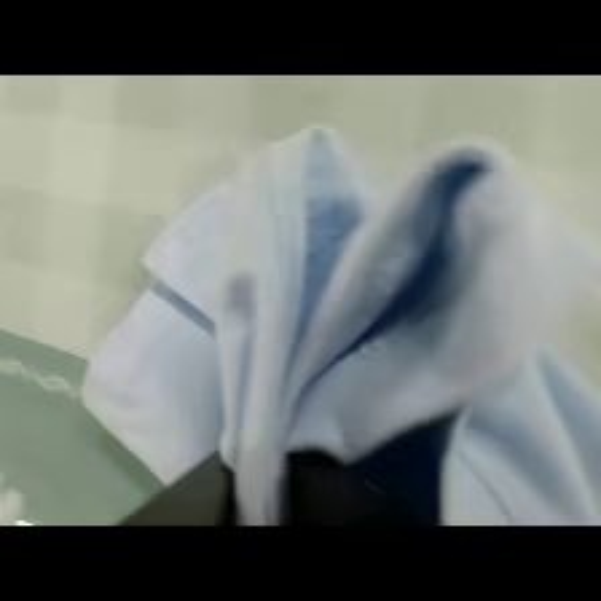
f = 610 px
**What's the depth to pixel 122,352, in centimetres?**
About 32.1 centimetres

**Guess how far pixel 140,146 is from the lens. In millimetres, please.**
About 320 millimetres

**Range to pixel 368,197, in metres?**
About 0.262 metres

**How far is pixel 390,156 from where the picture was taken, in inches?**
About 10.1 inches

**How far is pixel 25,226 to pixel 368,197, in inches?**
About 8.3 inches

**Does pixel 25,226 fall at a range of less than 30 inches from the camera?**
Yes

